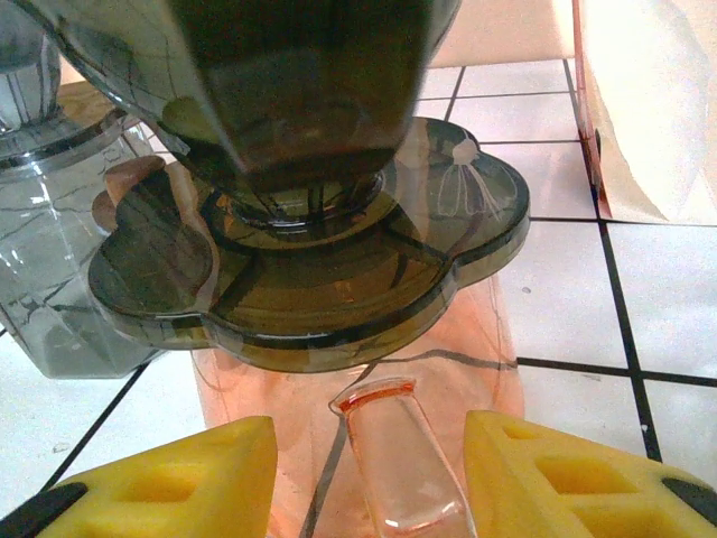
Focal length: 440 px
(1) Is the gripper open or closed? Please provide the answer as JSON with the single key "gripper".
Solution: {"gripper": "open"}
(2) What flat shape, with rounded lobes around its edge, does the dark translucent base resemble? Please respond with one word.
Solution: Flower
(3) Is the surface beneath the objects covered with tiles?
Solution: Yes, it is tiled.
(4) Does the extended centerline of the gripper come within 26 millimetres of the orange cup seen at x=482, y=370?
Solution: Nope.
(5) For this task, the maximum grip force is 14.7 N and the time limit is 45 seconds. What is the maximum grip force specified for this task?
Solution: 14.7 N
